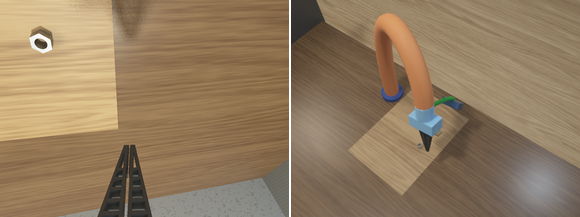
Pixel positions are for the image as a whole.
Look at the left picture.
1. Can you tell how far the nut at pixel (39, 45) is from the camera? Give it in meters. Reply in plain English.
In this image, the depth of the nut at pixel (39, 45) is roughly 0.195 meters.
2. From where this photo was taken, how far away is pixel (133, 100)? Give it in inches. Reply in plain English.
Pixel (133, 100) lies at roughly 11.6 inches from the camera.
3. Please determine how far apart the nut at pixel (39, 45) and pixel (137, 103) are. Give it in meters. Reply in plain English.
distance from the nut at pixel (39, 45) to pixel (137, 103) is roughly 0.156 meters
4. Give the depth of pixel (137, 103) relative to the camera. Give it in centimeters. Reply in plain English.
The estimated depth of pixel (137, 103) from the camera is 29.9 centimeters.
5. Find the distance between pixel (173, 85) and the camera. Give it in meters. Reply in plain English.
Measured from the camera, pixel (173, 85) is 0.285 meters away.
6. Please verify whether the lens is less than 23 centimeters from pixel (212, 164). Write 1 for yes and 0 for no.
0
